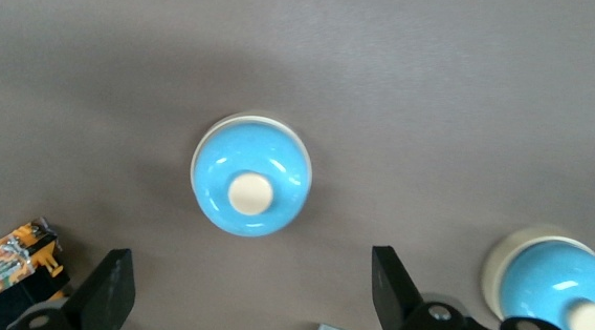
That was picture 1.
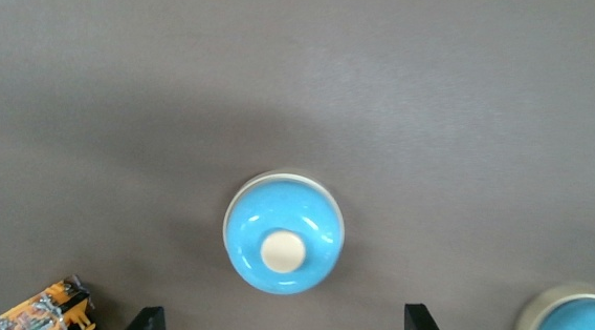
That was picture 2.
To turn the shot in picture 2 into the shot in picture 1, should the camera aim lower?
yes

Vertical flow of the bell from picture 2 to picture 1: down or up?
up

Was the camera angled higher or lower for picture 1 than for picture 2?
lower

